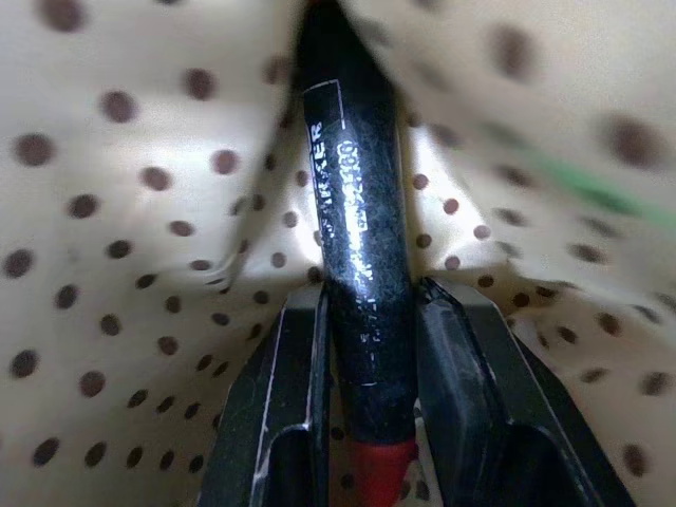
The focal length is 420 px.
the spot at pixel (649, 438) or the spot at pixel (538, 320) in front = spot at pixel (649, 438)
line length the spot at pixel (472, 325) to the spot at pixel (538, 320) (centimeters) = 4
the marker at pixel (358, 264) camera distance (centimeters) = 8
